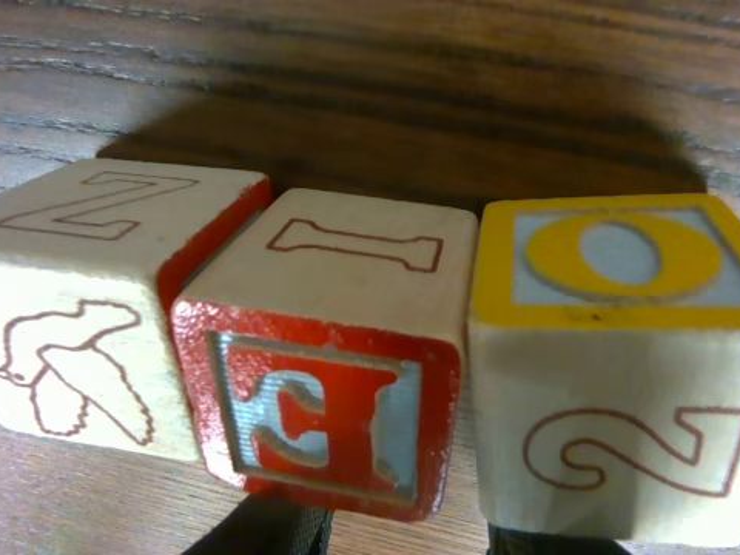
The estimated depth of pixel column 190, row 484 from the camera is 12.4 centimeters.
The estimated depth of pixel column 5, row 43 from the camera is 7.6 centimeters.
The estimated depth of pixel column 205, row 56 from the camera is 6.9 centimeters.
